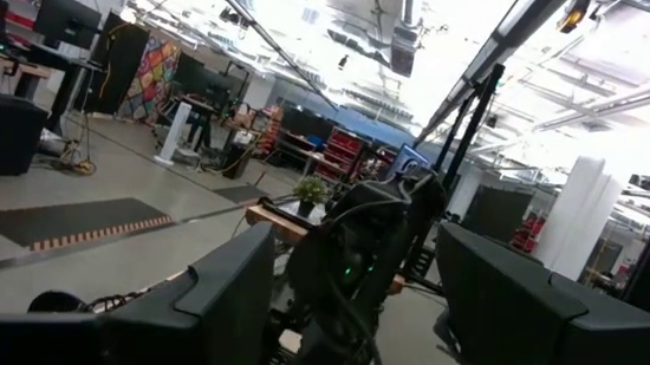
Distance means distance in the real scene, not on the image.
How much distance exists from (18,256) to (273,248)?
263.9 cm

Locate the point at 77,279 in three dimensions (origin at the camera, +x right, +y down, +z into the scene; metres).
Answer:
(-1.380, 0.540, 2.138)

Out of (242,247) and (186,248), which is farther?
(186,248)

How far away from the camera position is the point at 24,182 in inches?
117.70

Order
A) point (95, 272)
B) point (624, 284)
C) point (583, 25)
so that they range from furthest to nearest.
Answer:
1. point (583, 25)
2. point (95, 272)
3. point (624, 284)

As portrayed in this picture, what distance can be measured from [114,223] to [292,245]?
191.1 centimetres

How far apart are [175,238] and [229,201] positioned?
1.648 meters

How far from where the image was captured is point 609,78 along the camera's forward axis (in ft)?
11.977

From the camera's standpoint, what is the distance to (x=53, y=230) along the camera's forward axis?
2513mm

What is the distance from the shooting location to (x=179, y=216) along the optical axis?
3.641 m

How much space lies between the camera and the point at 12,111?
2.831 metres

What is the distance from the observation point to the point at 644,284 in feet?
1.841

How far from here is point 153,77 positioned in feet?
19.152

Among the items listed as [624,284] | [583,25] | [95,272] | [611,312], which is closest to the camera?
[611,312]

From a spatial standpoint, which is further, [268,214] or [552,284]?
[268,214]

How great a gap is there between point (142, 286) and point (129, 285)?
75 millimetres

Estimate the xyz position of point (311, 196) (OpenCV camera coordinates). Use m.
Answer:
(-0.071, 0.074, 2.025)

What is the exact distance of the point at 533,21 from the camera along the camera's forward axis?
2009mm

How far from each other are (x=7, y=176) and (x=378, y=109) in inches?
169.28

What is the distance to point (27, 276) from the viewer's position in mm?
1989

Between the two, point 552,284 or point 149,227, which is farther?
point 149,227

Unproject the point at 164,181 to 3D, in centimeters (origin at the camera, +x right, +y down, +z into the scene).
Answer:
(-188.7, -1.6, 451.9)

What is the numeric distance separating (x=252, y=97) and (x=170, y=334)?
6.134 meters
